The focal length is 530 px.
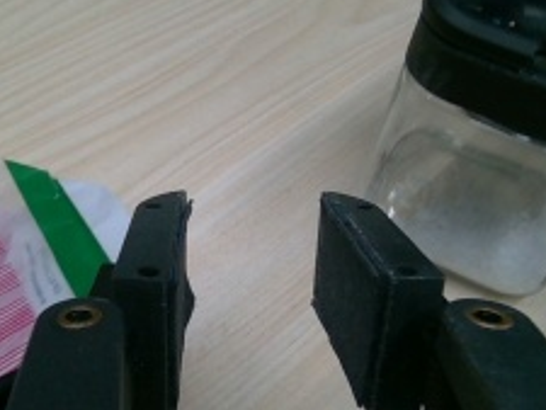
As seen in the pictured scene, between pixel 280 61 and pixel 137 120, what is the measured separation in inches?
3.12

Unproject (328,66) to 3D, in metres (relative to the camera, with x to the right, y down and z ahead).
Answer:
(0.026, -0.067, 0.265)

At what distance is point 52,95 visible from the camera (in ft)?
0.750

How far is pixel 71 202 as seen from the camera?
0.146m

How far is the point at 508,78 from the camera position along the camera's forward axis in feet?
0.417

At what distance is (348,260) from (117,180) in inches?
5.22

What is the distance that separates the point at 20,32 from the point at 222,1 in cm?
10.6

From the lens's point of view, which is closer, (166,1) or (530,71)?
(530,71)

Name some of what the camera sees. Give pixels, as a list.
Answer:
- container [493,190]

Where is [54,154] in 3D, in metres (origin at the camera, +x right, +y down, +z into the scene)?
(-0.088, -0.021, 0.207)

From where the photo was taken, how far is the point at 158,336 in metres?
0.077

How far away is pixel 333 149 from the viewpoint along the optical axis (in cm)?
22.8

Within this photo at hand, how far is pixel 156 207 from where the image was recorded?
0.335 feet

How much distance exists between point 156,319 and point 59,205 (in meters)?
0.082

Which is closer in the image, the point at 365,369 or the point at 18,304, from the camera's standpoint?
the point at 365,369

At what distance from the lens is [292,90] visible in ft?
0.818

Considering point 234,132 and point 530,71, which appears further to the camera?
point 234,132

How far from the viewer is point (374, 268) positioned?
0.084 meters
